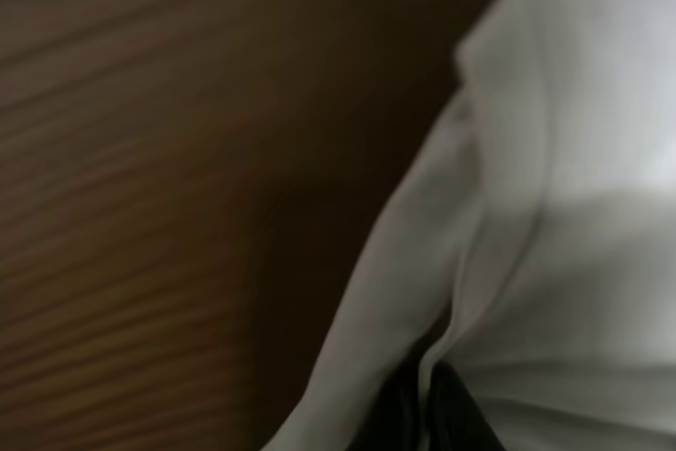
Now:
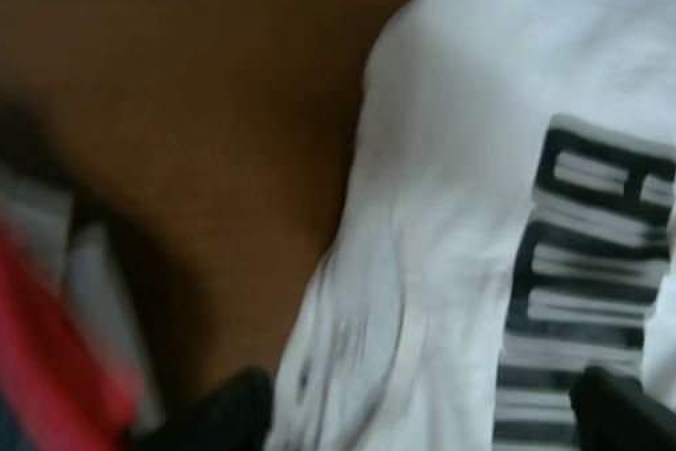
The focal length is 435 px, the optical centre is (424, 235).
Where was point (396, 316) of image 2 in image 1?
out of view
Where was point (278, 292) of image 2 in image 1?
out of view
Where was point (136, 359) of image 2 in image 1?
out of view
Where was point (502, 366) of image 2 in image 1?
out of view
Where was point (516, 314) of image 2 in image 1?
out of view
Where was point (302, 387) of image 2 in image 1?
out of view
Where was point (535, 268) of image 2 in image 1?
out of view
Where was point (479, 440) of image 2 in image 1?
out of view
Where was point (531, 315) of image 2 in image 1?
out of view
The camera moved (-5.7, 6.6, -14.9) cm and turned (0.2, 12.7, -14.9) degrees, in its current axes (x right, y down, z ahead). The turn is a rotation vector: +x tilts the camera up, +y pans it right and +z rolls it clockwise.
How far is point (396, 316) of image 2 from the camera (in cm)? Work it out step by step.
Match in image 1: out of view, so can't triangulate
Depth by eye ~ 23.3 cm
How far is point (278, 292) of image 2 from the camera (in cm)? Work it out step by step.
Match in image 1: out of view, so can't triangulate
Depth by eye ~ 22.8 cm
